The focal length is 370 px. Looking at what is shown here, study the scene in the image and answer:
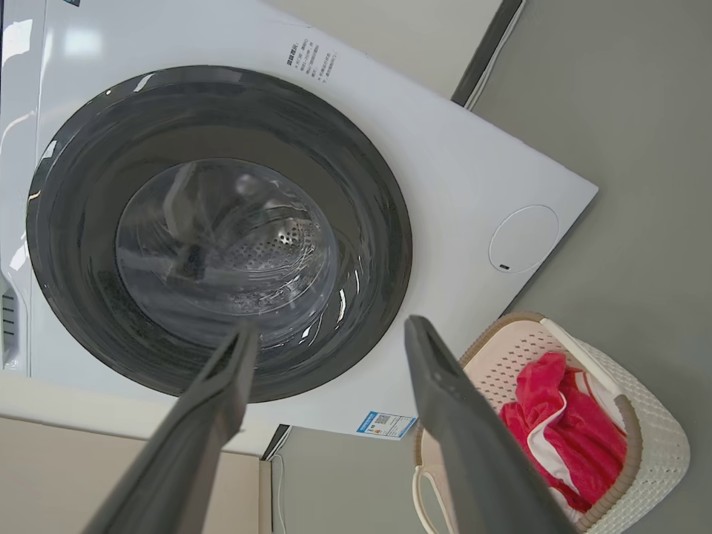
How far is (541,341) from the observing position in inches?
19.04

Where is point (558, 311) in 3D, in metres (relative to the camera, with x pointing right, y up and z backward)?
(0.297, -0.066, -0.565)

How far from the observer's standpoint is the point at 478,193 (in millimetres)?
497

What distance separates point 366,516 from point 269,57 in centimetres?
94.4

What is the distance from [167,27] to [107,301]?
0.351m

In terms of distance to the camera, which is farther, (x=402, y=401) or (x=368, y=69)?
(x=402, y=401)

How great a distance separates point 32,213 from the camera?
0.387 metres

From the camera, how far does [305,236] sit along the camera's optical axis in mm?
512

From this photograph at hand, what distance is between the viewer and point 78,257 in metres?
0.433

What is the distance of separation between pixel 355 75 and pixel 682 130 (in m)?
0.421

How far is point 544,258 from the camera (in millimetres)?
578

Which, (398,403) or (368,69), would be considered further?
(398,403)

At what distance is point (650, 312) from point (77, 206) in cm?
68.5

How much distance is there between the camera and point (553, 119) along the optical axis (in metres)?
0.674

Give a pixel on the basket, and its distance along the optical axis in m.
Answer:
[664, 446], 0.336 m

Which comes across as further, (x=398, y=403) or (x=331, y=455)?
(x=331, y=455)

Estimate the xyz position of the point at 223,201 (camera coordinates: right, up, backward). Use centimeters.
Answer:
(-17.4, 8.6, -47.3)

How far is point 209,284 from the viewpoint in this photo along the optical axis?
53.6 cm
